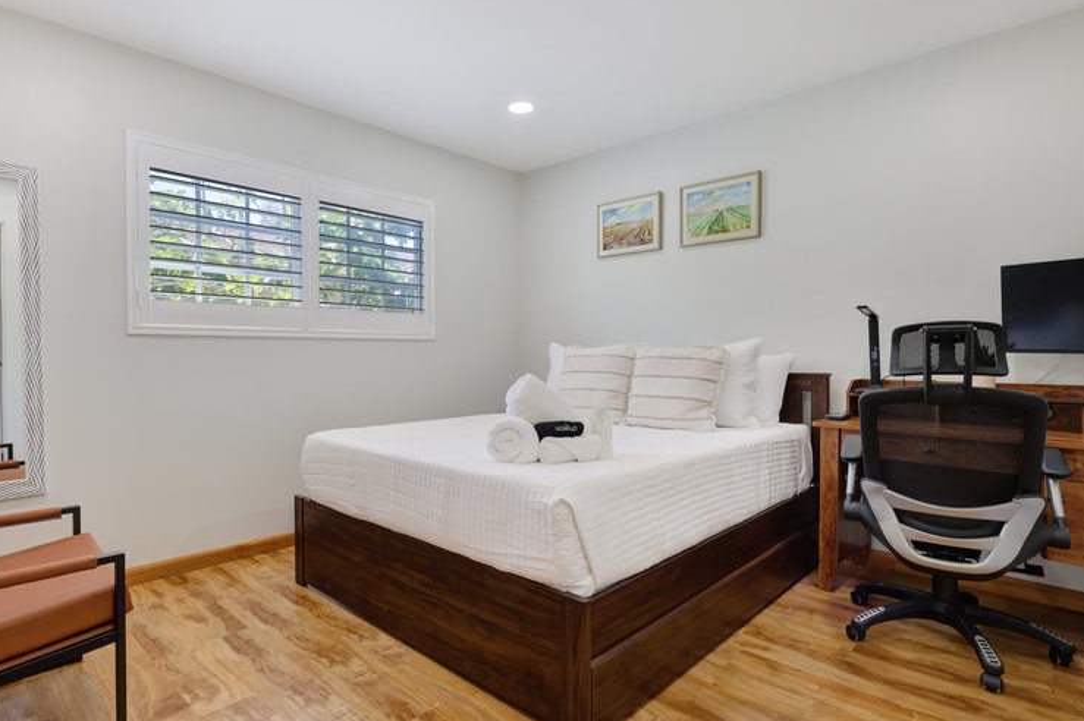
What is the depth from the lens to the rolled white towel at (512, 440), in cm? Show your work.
Edges: (486, 440), (539, 440)
Physical size across the view ≈ 19.1 cm
Apparent size = 539 − 486 = 53 px
Focal length ≈ 590 px
Depth = focal length × physical size ÷ apparent size = 590 × 19.1 ÷ 53 = 212.6 cm
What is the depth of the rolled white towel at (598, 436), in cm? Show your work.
Edges: (601, 407), (598, 460)
Physical size across the view ≈ 20.7 cm
Apparent size = √((601 − 598)² + (460 − 407)²) = 53 px
Depth = focal length × physical size ÷ apparent size = 590 × 20.7 ÷ 53 = 230.4 cm
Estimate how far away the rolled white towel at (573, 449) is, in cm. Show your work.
Edges: (537, 453), (609, 447)
Physical size across the view ≈ 26.0 cm
Apparent size = √((609 − 537)² + (453 − 447)²) = 72 px
Depth = focal length × physical size ÷ apparent size = 590 × 26.0 ÷ 72 = 213.1 cm
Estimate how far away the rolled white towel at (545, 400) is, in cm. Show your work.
Edges: (523, 375), (582, 421)
Physical size across the view ≈ 28.8 cm
Apparent size = √((582 − 523)² + (421 − 375)²) = 75 px
Depth = focal length × physical size ÷ apparent size = 590 × 28.8 ÷ 75 = 226.6 cm
